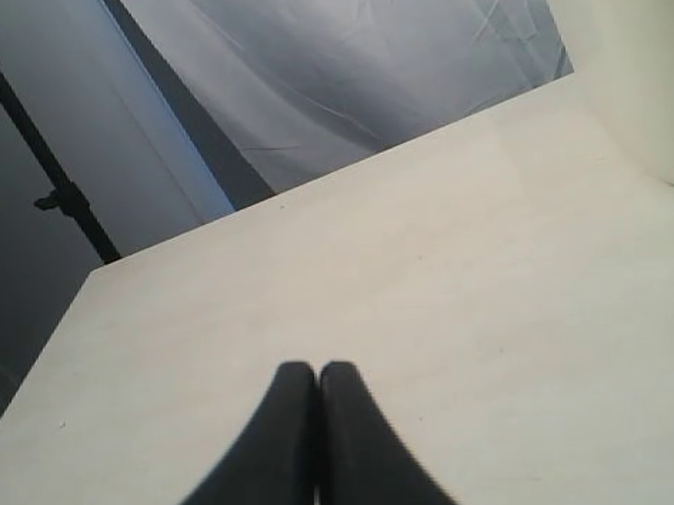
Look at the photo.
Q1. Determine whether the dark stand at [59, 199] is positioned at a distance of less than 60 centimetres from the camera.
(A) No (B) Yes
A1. (A)

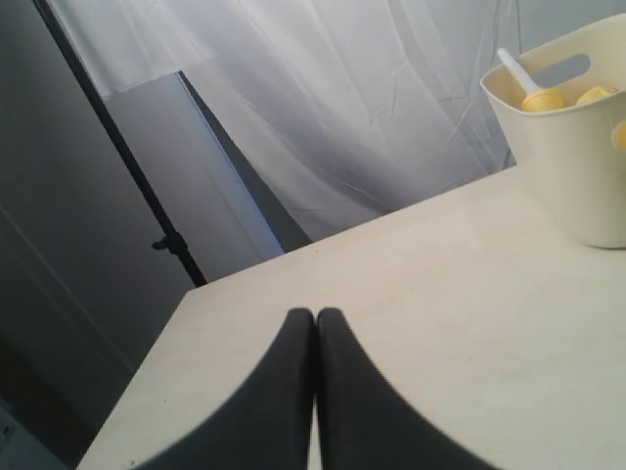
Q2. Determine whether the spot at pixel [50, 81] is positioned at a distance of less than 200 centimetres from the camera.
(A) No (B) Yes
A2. (B)

